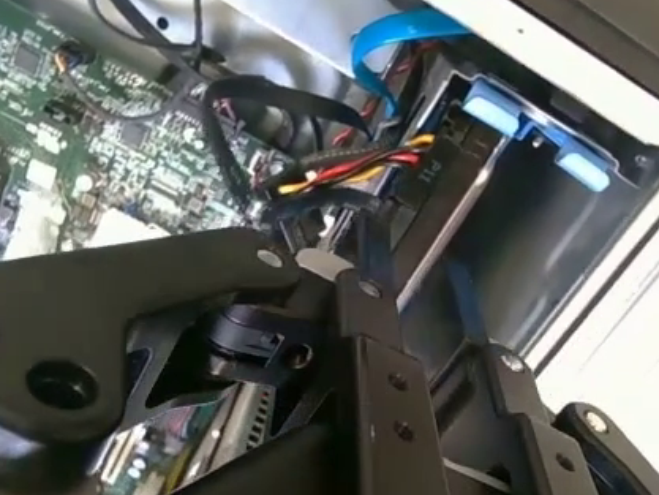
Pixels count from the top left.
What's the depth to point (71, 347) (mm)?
Estimated at 75 mm.

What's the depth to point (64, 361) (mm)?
Estimated at 73 mm.

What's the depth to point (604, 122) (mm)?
Estimated at 178 mm.

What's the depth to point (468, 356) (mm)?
Estimated at 124 mm.

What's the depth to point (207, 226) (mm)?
Estimated at 350 mm.

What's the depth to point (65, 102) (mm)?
Estimated at 334 mm.

